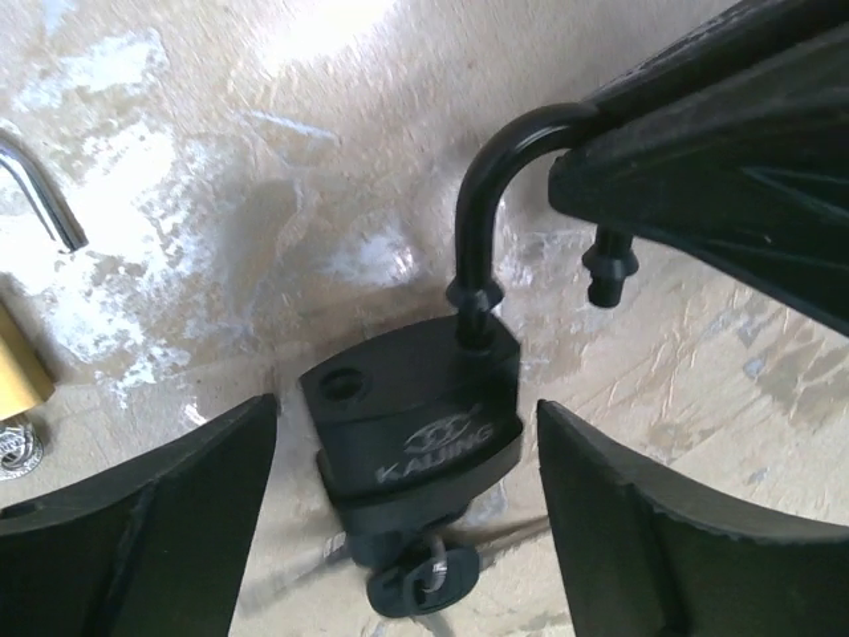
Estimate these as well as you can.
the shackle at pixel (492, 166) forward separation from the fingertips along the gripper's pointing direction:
0.008 m.
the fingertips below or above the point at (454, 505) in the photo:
Above.
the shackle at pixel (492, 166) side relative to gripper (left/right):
Right.
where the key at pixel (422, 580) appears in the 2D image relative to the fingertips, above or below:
Below.
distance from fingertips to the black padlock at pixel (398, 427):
0.029 m.
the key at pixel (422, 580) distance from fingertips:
0.068 m.
